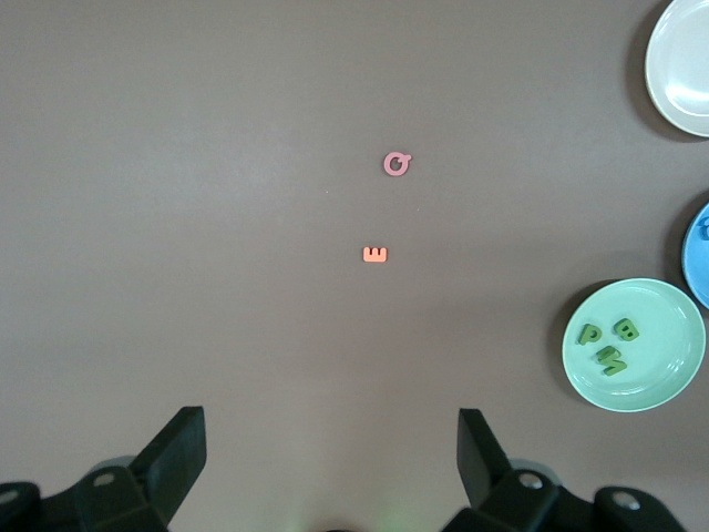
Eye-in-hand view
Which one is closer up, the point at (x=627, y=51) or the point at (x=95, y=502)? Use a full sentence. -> Looking at the point at (x=627, y=51) and the point at (x=95, y=502), what sits nearer the lens is the point at (x=95, y=502).
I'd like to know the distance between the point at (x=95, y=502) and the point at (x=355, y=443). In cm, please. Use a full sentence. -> As the crow flies, the point at (x=95, y=502) to the point at (x=355, y=443) is 61.7 centimeters.
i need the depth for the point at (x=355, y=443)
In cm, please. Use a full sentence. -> The z-distance from the camera to the point at (x=355, y=443) is 67.0 centimeters.
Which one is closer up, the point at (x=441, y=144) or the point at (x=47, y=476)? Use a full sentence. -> Of the two, the point at (x=441, y=144) and the point at (x=47, y=476), the one nearest the camera is the point at (x=441, y=144).
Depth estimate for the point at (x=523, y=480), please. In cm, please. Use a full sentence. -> Measured from the camera, the point at (x=523, y=480) is 10.5 centimeters away.
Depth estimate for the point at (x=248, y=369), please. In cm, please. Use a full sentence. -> Measured from the camera, the point at (x=248, y=369) is 65.6 centimeters away.
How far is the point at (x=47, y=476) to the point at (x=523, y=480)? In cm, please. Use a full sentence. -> The distance separating the point at (x=47, y=476) and the point at (x=523, y=480) is roughly 85.8 centimeters.
